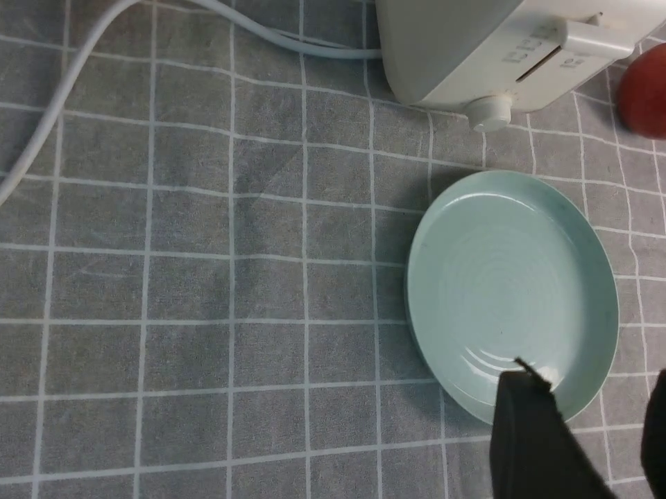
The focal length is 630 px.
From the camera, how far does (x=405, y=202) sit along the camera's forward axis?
436 mm

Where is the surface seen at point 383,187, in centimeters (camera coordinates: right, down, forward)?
(3.5, -4.3, 43.3)

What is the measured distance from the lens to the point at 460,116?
0.462m

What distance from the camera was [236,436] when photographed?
1.200ft

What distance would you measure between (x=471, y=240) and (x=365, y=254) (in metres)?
0.077

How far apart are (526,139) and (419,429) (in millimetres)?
241

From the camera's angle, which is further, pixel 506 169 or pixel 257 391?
pixel 506 169

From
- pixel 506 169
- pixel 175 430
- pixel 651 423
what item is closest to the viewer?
pixel 651 423

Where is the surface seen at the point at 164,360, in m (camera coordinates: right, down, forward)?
(-0.095, 0.062, 0.356)

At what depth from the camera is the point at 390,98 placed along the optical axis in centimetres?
44.1

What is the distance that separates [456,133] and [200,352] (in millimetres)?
241

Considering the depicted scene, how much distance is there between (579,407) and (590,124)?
0.245 m

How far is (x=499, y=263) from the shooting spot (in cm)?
44.1

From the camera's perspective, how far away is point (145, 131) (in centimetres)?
37.7

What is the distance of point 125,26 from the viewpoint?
0.383m

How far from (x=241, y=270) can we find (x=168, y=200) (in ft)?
0.195

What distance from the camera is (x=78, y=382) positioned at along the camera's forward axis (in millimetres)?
333

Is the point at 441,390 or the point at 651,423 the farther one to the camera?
the point at 441,390

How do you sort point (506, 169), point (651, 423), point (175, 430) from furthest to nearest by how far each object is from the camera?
point (506, 169) → point (175, 430) → point (651, 423)

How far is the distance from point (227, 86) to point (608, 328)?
318 mm

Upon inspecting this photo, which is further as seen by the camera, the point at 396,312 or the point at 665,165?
the point at 665,165

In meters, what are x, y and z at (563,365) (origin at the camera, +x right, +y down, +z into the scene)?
(0.166, 0.084, 0.446)

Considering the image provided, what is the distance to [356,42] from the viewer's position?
43.8cm
